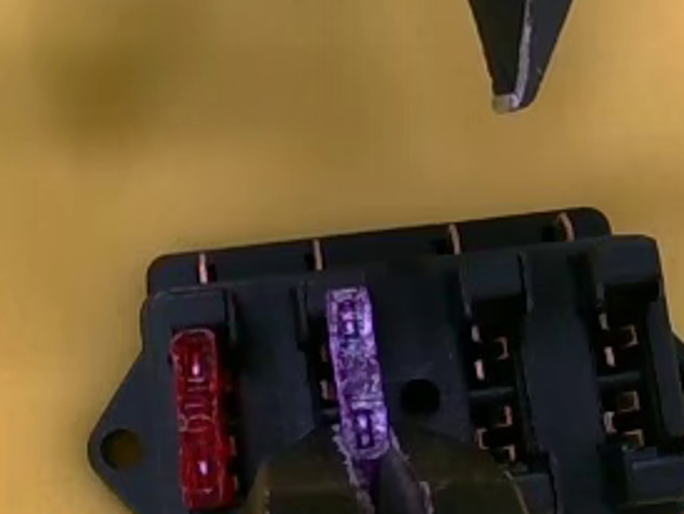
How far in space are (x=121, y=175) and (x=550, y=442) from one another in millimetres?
75

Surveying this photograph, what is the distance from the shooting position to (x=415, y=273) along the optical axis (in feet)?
0.41

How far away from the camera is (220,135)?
0.501 ft

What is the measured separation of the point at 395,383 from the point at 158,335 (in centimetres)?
3.0

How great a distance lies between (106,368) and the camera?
0.14 metres

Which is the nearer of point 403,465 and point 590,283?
point 403,465

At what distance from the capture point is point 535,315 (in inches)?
4.82

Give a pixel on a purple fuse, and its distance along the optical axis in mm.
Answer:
(350, 345), 112 mm

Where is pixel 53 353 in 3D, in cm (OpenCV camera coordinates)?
(-4.1, 1.4, 13.6)

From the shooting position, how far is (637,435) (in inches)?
4.70

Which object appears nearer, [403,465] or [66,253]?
[403,465]

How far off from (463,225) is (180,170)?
0.04 m

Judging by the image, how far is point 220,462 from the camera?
0.11 m

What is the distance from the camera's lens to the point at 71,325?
5.41 inches

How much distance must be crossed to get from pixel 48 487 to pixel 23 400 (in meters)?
0.01

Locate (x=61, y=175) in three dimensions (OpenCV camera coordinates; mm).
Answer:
(-43, -12, 146)

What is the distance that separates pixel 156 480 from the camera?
0.391ft

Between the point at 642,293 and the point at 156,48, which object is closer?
the point at 642,293
